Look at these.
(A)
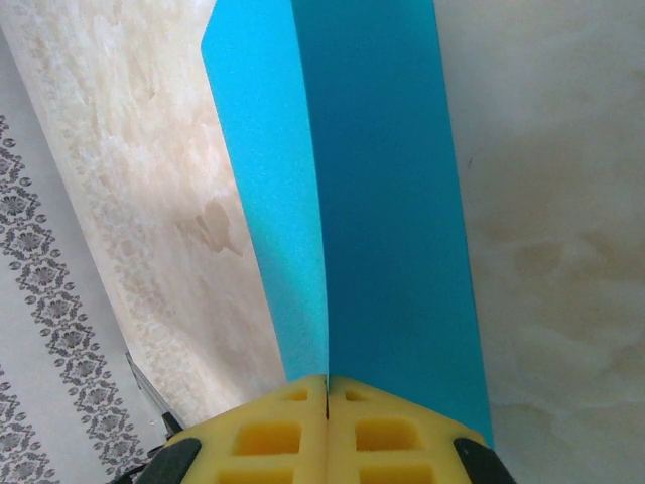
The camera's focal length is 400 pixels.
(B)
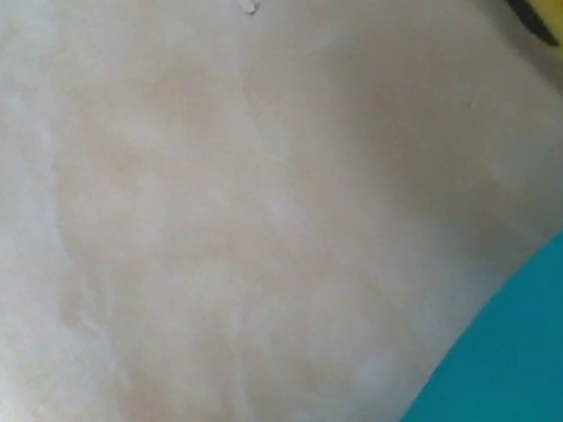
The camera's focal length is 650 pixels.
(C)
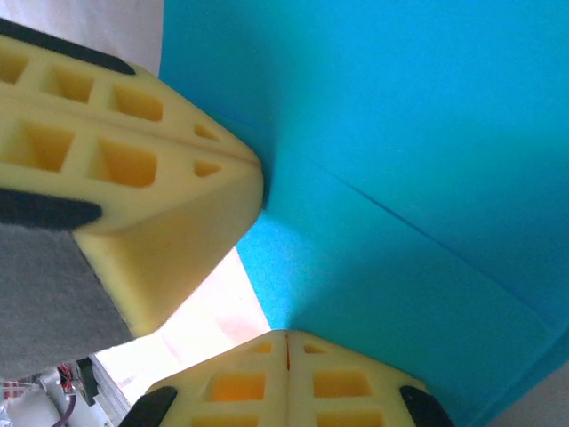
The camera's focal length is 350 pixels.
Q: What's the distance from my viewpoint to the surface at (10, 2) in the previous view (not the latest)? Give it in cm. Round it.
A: 13 cm
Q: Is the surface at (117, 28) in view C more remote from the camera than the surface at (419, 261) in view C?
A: yep
